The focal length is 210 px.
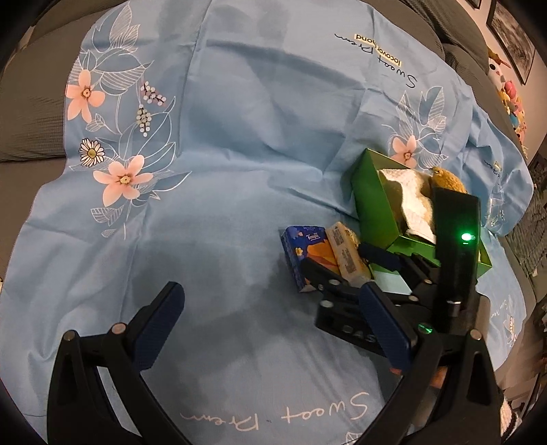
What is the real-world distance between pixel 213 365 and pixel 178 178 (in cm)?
22.7

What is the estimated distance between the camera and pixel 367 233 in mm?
265

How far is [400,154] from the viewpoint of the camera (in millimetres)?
324

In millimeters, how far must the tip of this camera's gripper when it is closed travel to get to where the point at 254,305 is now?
77

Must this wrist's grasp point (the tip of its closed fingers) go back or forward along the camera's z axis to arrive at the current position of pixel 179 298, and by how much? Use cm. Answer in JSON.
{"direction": "back", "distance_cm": 3.3}

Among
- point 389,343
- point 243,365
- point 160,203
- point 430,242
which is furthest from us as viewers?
point 160,203

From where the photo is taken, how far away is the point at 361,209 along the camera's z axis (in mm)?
298

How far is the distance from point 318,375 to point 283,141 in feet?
1.025

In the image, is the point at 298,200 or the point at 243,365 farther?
the point at 298,200

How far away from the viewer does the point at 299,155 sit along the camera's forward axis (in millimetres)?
332

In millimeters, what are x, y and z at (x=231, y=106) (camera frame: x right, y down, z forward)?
(-62, -171, 268)

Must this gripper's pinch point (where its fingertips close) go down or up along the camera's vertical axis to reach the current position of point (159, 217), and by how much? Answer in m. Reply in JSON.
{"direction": "up", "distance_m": 0.041}

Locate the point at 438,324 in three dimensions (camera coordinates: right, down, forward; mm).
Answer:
(96, 59, 83)

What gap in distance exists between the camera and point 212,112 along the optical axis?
0.271 meters

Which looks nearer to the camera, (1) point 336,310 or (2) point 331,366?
(1) point 336,310

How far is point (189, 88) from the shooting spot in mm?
241

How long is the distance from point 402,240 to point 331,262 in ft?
0.272

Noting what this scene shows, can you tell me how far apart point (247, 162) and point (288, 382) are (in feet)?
1.007

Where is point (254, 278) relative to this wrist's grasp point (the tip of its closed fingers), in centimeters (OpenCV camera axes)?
(-2.0, 2.2, 7.9)

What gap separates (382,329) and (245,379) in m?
0.131

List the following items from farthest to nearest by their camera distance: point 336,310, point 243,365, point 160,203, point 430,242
point 160,203
point 430,242
point 243,365
point 336,310

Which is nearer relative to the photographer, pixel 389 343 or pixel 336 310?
pixel 389 343

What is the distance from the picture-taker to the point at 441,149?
32.0cm

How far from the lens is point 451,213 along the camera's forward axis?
81mm

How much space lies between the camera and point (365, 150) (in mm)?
308

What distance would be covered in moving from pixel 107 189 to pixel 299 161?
0.319 metres

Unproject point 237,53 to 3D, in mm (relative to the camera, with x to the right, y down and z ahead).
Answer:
(-52, -237, 217)
